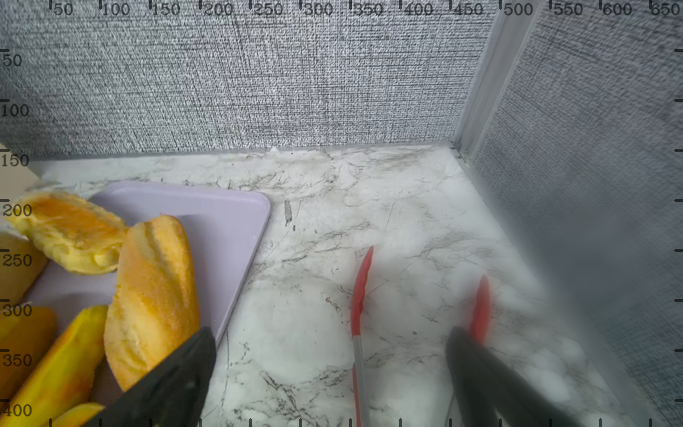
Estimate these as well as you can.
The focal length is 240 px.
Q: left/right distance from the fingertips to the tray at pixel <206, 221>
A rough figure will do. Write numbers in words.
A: Seventeen centimetres left
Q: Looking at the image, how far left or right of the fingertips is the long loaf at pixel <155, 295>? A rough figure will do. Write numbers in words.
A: Fifteen centimetres left
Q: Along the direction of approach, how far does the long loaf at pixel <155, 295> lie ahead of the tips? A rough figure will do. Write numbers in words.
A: Nine centimetres
